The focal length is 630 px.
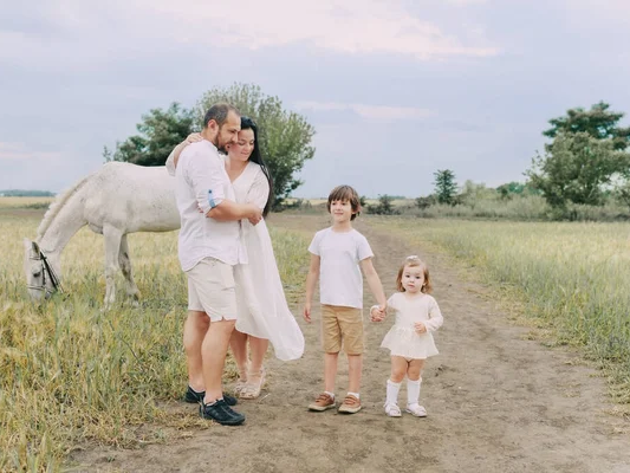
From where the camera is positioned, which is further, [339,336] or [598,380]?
[598,380]

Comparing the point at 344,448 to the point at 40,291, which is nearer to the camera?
the point at 344,448

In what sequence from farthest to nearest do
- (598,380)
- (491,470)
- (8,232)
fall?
(8,232)
(598,380)
(491,470)

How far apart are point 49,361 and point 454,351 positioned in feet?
14.4

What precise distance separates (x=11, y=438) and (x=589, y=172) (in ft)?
123

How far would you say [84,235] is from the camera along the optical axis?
19441 mm

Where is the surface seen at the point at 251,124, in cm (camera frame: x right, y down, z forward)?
(-50, -87, 487)

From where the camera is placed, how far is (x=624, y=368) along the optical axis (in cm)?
636

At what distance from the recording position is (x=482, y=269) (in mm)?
13669

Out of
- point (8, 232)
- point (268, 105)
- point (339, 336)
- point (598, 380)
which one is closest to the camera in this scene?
point (339, 336)

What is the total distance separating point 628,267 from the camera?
1097 centimetres

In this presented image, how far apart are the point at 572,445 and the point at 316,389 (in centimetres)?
216

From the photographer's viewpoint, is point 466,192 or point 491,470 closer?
point 491,470

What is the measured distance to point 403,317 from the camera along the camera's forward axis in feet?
16.2

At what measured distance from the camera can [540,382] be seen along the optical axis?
614cm

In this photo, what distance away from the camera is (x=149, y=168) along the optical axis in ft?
29.3

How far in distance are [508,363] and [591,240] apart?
41.5ft

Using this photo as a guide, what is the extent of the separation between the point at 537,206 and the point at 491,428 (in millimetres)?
37297

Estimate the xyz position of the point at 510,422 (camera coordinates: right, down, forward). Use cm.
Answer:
(156, 149, 505)

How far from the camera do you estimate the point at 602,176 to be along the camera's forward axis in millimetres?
36717

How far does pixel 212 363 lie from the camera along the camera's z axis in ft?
15.0

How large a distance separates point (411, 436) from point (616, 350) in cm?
333

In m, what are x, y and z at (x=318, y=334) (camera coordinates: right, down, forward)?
(0.04, 1.26, 8.09)
